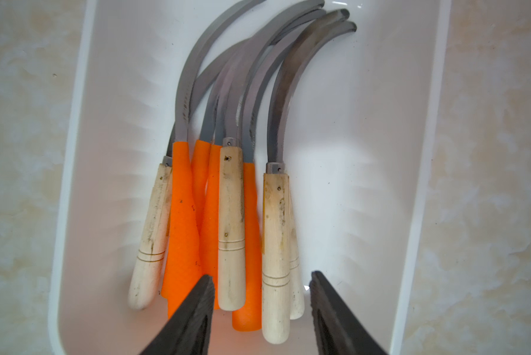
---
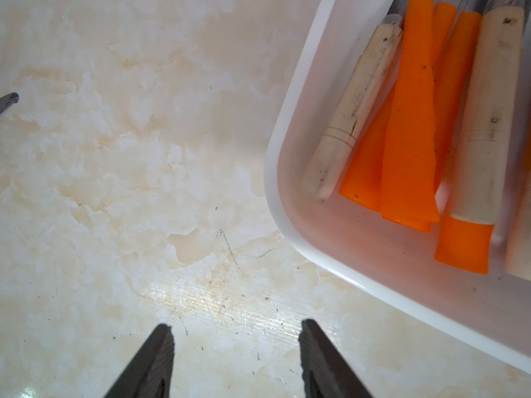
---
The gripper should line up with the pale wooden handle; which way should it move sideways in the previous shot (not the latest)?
left

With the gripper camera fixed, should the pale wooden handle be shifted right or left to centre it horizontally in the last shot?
left

